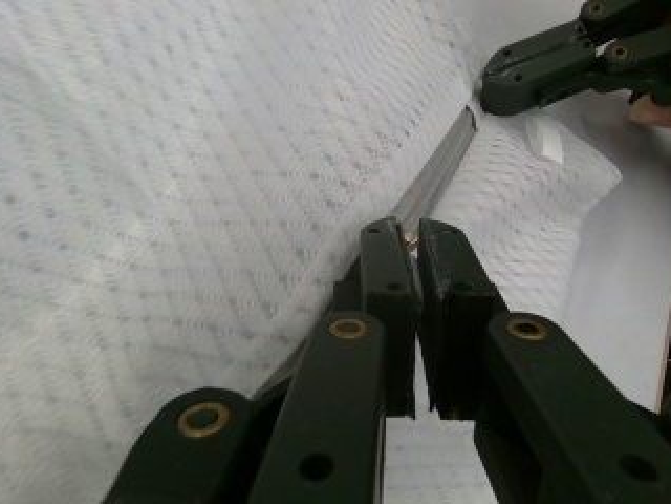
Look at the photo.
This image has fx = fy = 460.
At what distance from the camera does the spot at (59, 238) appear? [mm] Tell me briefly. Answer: Roughly 105 millimeters.
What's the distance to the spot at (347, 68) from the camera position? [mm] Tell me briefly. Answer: About 158 millimeters from the camera.
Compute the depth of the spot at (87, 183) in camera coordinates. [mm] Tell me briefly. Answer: 111 millimeters.
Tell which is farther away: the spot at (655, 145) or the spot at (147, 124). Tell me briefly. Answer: Looks like the spot at (655, 145).
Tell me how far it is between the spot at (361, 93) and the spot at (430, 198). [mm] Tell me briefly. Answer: Approximately 44 millimeters.
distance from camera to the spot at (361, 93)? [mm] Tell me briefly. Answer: Estimated at 159 millimeters.
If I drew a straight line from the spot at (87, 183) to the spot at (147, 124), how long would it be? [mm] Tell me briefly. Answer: Best guess: 22 millimeters.
